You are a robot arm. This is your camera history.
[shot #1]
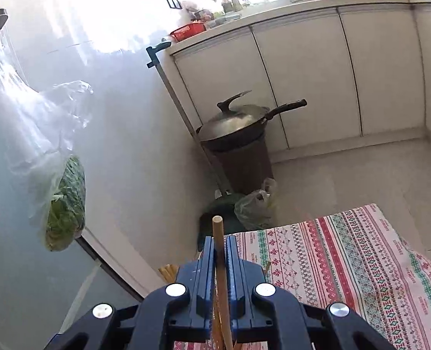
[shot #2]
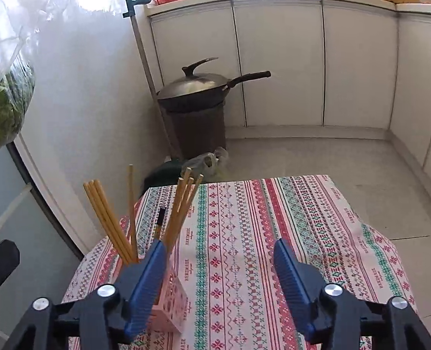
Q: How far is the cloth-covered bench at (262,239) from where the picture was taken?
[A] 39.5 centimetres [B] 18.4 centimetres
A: [A]
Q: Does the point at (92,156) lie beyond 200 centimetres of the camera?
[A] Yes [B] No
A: [B]
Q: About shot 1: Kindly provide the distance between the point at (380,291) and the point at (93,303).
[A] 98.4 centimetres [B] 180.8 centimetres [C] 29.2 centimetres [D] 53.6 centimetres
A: [D]
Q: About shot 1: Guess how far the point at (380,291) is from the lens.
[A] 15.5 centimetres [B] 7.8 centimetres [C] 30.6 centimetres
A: [C]
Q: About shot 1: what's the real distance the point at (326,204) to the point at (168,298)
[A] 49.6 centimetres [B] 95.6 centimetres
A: [B]
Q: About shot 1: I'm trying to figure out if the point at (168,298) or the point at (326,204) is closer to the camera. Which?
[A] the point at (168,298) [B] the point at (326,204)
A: [A]
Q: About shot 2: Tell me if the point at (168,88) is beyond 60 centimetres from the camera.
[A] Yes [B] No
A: [A]
